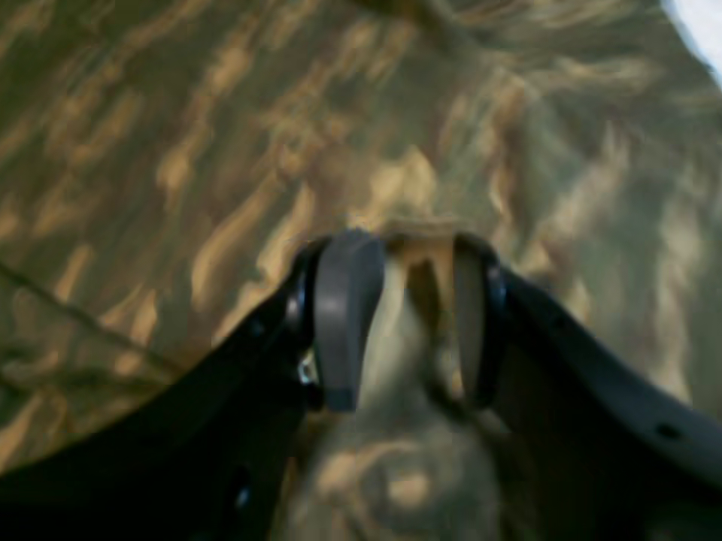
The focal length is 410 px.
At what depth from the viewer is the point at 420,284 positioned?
22.8cm

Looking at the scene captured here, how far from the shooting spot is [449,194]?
240 millimetres

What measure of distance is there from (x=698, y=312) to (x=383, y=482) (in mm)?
184

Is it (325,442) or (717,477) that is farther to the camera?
(325,442)

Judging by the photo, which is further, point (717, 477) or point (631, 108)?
point (631, 108)

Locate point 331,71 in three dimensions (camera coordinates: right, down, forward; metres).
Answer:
(-0.019, -0.132, 0.275)

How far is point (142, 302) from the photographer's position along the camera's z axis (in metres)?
0.246

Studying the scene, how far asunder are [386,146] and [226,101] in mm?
110

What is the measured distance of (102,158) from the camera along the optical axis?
0.889 ft

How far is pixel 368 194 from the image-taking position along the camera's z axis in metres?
0.247

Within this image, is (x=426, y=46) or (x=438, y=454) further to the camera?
(x=426, y=46)

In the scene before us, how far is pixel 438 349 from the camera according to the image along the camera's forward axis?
0.217 m

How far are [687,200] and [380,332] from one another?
191 millimetres

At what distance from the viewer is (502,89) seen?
257 millimetres

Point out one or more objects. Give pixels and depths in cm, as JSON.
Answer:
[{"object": "shirt", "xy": [110, 150], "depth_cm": 27.2}]

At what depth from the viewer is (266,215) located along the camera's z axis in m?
0.252

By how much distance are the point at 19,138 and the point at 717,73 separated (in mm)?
445

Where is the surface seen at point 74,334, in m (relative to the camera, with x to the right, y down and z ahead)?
(-0.156, 0.035, 0.242)
